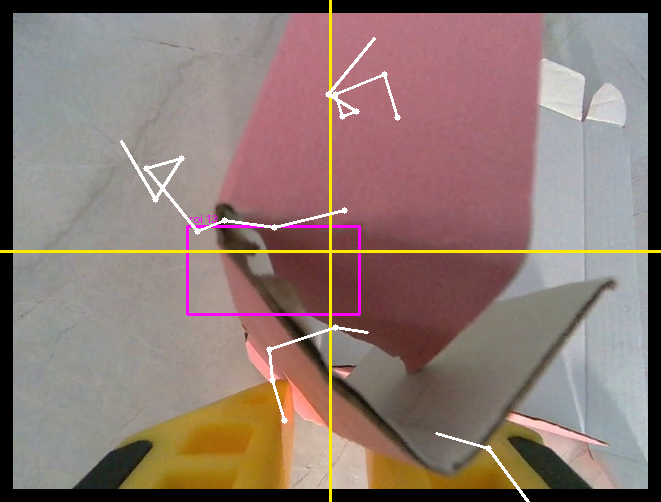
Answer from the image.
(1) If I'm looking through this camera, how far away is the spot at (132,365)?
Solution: That's 14.7 centimeters.
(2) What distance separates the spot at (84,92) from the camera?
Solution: The camera is 17.8 centimeters from the spot at (84,92).
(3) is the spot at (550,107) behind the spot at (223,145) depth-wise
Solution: yes
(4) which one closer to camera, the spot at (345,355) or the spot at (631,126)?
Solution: Going with the spot at (345,355).
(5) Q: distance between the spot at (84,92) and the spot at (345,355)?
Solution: 16.8 centimeters or so.
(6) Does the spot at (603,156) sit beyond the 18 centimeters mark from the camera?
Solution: yes
